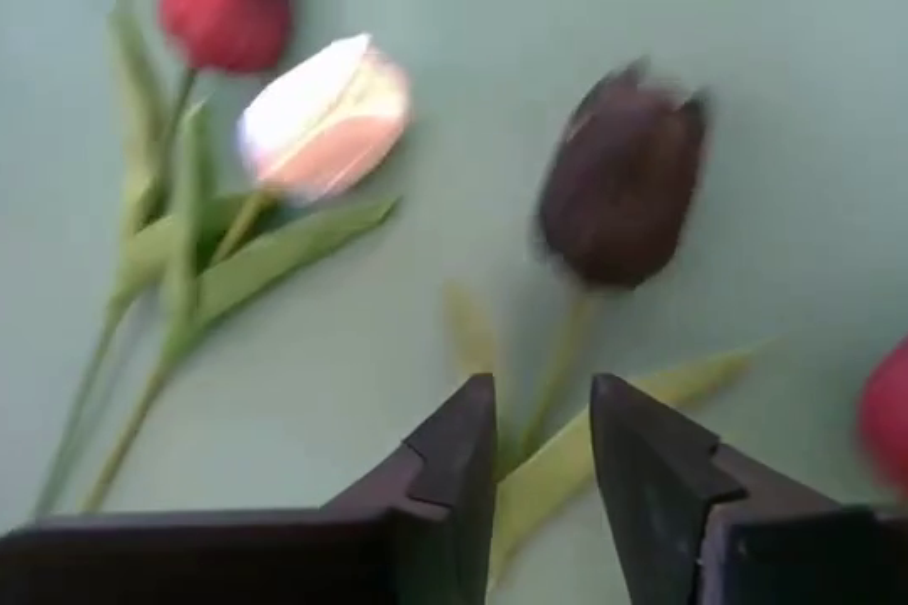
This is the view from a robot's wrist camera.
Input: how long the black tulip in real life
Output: 43 mm
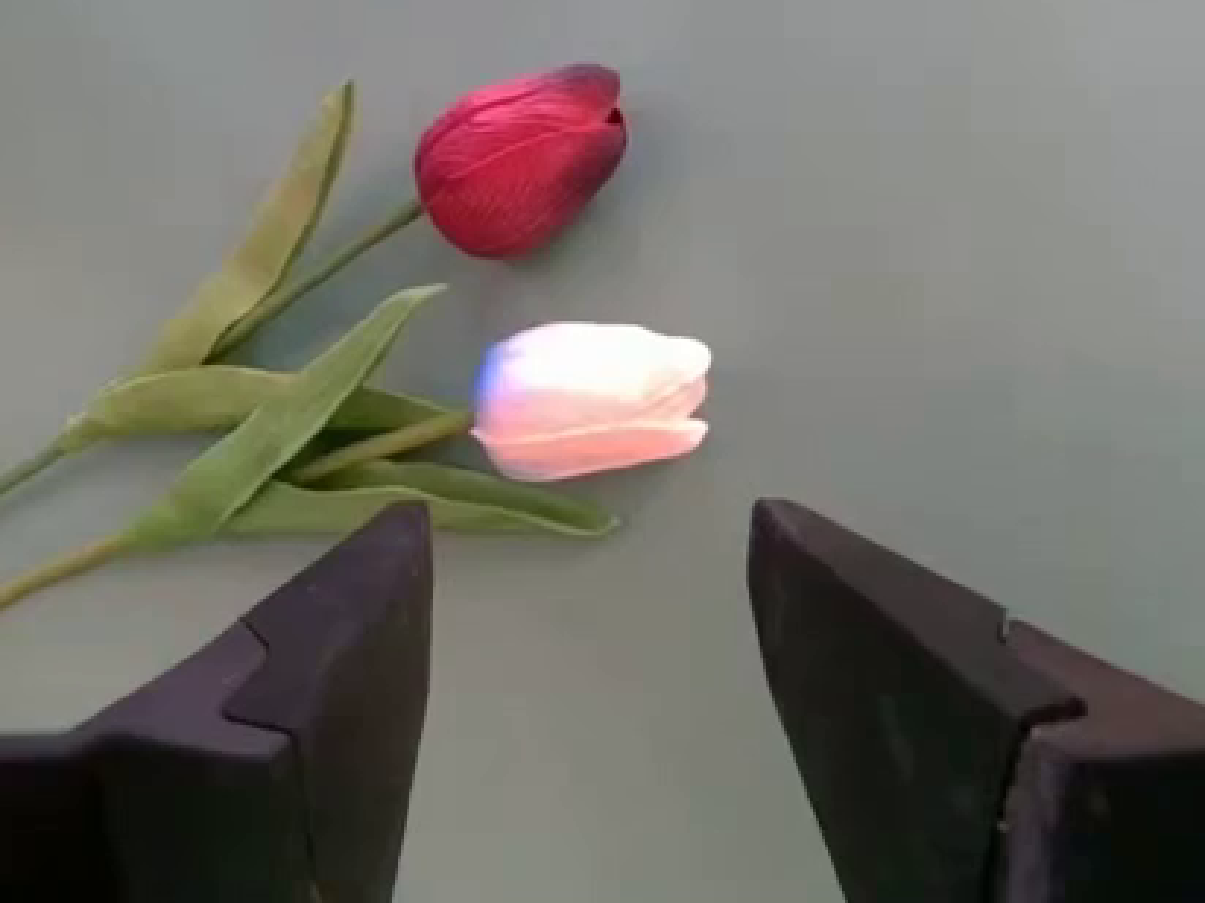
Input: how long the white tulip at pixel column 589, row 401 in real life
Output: 44 mm
